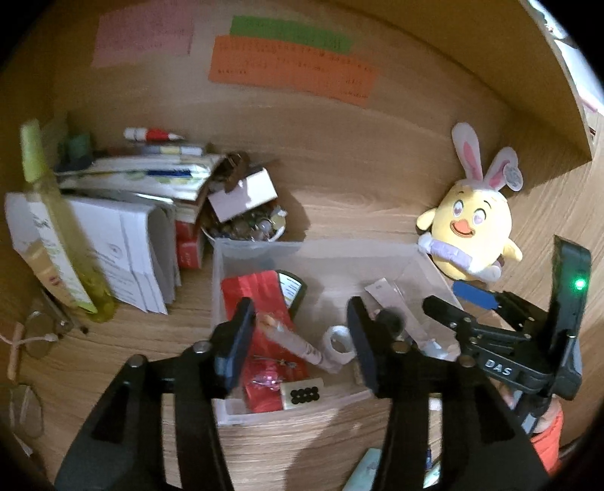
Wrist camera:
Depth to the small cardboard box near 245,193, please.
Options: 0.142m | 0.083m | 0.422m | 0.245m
0.245m
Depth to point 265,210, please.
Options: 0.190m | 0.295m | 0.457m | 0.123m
0.295m
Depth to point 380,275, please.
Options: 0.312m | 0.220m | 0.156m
0.312m
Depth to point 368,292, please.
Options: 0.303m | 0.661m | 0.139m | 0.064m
0.303m
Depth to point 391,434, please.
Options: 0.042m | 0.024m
0.042m
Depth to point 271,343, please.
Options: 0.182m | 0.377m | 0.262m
0.182m
